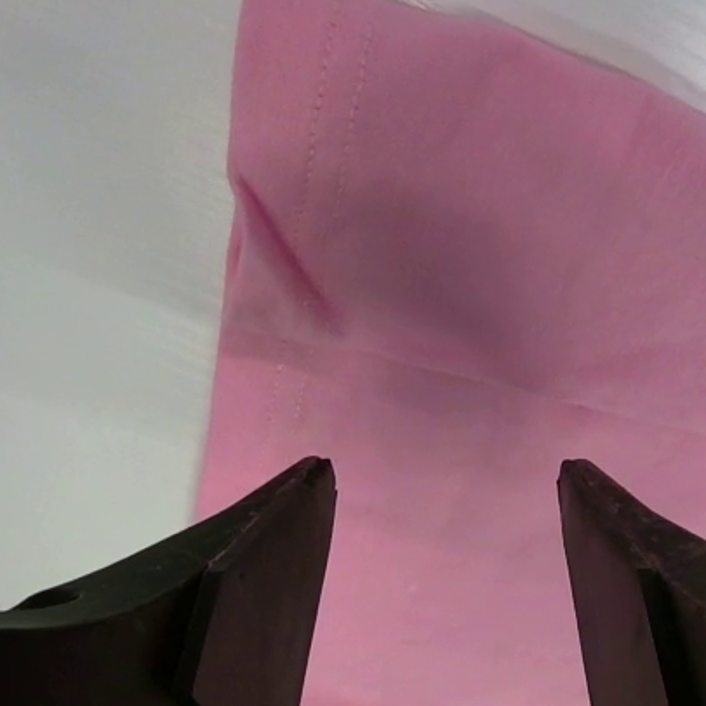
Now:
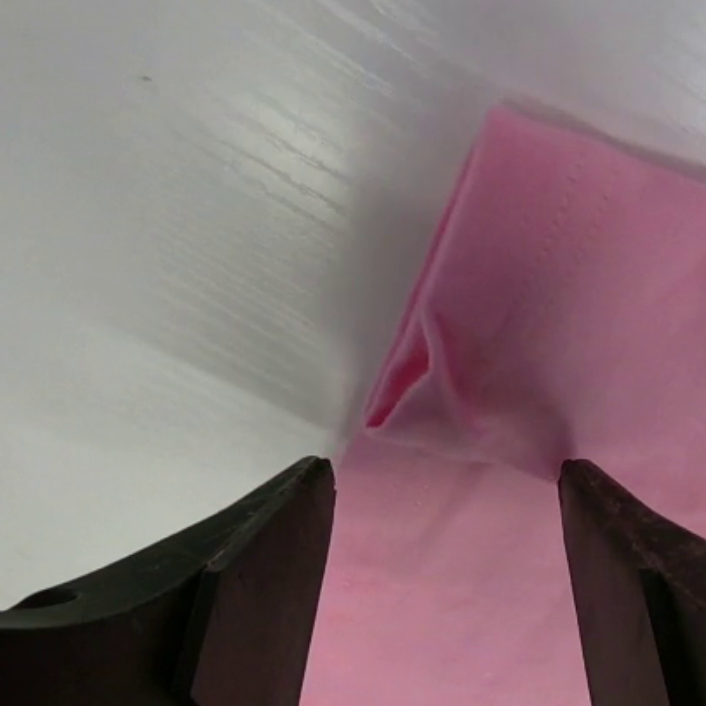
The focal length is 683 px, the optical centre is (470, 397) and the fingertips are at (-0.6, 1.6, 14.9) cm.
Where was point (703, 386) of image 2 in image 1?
[527, 237]
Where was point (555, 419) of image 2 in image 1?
[405, 295]
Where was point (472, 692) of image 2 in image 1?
[402, 609]
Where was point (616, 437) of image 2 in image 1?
[465, 307]
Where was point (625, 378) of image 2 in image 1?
[455, 240]
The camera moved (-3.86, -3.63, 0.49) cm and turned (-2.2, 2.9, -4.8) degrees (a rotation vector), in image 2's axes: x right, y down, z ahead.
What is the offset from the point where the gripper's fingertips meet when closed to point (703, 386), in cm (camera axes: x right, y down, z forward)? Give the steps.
Same point in image 1: (527, 237)
Lens distortion: small
Without the rotation = (527, 237) rotated by (2.2, -2.9, 4.8) degrees = (507, 214)
Parallax in x = 507 - 703 = -196 px
Pixels from centre = 507 - 470 = 37 px
Depth = (focal length * move right - pixels from centre * move ahead) / parallax = (683 * (-3.86) - 37 * 0.49) / (-196) = (-2636.38 - 18.13) / (-196) = -2654.51 / (-196) = 13.5 cm
Right of the camera = (x - centre x) * depth / focal length = (703 - 470) * 13.5 / 683 = 4.6 cm
Down from the camera = (y - centre y) * depth / focal length = (386 - 397) * 13.5 / 683 = -0.2 cm
From the fingertips = (right, down, depth) - fingertips = (4.6, -0.2, 13.5) - (-0.6, 1.6, 14.9) = (5.2, -1.8, -1.4) cm
Between the fingers? no
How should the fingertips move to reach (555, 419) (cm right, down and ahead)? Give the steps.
Same point in image 1: (405, 295)
Lens distortion: small
Without the rotation = (405, 295) rotated by (2.2, -2.9, 4.8) degrees = (379, 261)
Parallax in x = 379 - 555 = -176 px
Pixels from centre = 379 - 470 = -91 px
Depth = (focal length * move right - pixels from centre * move ahead) / parallax = (683 * (-3.86) - (-91) * 0.49) / (-176) = (-2636.38 - (-44.59)) / (-176) = -2591.79 / (-176) = 14.7 cm
Right of the camera = (x - centre x) * depth / focal length = (555 - 470) * 14.7 / 683 = 1.8 cm
Down from the camera = (y - centre y) * depth / focal length = (419 - 397) * 14.7 / 683 = 0.5 cm
From the fingertips = (right, down, depth) - fingertips = (1.8, 0.5, 14.7) - (-0.6, 1.6, 14.9) = (2.4, -1.1, -0.2) cm
Between the fingers? maybe
